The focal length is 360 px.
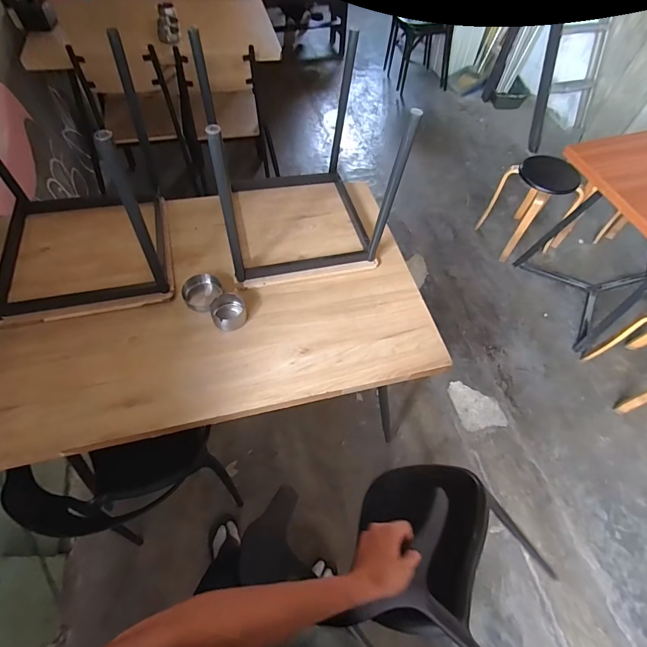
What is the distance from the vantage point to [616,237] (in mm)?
2023

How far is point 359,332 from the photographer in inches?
35.55

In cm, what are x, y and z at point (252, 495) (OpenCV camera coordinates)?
(-27.6, 67.0, 139.2)

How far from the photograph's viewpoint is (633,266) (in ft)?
6.343

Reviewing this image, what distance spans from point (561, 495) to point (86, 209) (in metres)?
1.950

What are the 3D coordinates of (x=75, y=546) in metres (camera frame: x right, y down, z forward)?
(-0.849, 0.762, 1.225)

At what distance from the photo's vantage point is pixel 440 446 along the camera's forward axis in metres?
1.515

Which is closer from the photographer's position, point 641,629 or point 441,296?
point 641,629

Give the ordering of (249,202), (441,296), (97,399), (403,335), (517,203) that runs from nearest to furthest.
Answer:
(97,399) → (403,335) → (249,202) → (441,296) → (517,203)

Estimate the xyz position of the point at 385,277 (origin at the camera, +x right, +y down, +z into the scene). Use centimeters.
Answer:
(17.2, -12.8, 99.3)

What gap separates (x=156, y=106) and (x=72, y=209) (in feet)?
3.941

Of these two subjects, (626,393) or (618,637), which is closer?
(618,637)

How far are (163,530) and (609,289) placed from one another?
236.5 centimetres

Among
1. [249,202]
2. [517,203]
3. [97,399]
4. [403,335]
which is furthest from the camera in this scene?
[517,203]

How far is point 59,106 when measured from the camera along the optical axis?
2.044 meters

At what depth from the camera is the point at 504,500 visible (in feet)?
4.610

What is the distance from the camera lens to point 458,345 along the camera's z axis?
1.761m

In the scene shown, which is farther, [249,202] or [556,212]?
[556,212]

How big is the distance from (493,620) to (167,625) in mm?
1332

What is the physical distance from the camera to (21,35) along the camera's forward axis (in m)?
1.789

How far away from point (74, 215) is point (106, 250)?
211 mm

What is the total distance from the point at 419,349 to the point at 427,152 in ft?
7.207

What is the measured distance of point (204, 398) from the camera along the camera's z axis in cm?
78.5
